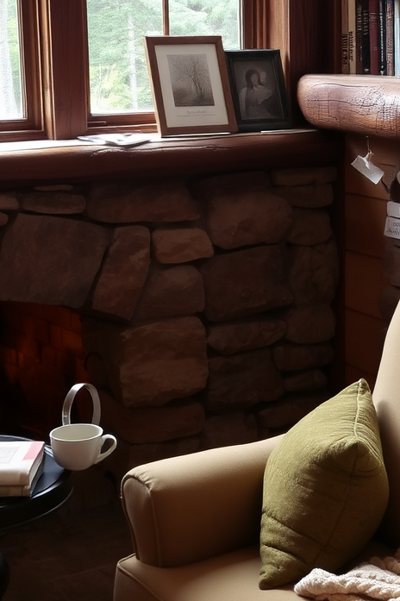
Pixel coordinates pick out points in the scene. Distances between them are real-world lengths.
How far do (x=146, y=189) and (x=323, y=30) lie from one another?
0.80 meters

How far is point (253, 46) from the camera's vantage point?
3.22 meters

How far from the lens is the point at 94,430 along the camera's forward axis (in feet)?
7.25

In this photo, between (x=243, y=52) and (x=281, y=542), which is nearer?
(x=281, y=542)

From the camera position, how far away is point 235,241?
3007 mm

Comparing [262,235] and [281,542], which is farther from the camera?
[262,235]

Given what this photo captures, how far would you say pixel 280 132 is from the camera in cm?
302

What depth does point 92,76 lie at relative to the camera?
2983mm

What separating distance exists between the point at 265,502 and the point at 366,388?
0.33m

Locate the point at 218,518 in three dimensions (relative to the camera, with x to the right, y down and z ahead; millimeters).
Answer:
(36, 412, 1987)

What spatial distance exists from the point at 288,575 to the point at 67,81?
1596 mm

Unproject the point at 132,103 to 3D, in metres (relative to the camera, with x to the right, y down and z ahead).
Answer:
(-0.20, -0.59, 3.05)

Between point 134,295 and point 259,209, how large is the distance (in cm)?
46

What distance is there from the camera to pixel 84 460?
7.10 ft

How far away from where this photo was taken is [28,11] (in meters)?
2.88

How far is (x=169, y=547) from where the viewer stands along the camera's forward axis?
1952 mm

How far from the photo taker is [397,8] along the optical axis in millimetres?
2886

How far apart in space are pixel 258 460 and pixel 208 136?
1.17 meters

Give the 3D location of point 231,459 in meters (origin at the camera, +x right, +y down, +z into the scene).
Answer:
(0.06, 0.31, 2.05)

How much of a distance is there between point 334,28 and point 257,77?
291 mm

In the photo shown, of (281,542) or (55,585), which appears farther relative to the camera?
(55,585)
